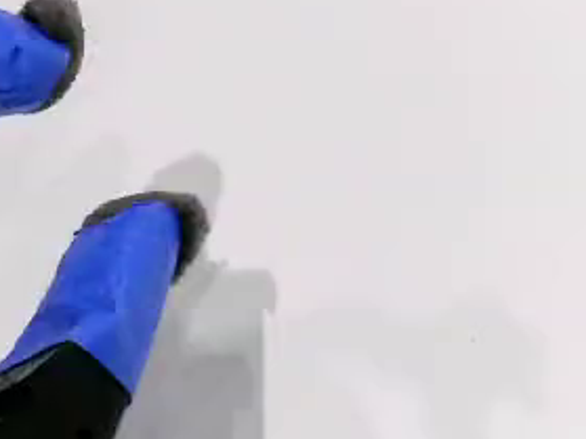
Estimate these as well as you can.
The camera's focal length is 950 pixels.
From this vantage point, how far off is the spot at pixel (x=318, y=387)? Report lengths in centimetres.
It's 15.6 cm away.
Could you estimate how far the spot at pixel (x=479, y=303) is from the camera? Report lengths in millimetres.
Around 143 mm.
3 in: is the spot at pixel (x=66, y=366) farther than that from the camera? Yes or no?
yes
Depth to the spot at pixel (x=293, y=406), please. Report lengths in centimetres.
The camera is 15.8 cm from the spot at pixel (x=293, y=406).
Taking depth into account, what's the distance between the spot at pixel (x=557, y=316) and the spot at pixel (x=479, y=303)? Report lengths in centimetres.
About 1.1 cm, straight-line.
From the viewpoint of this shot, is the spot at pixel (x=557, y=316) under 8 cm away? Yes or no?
no
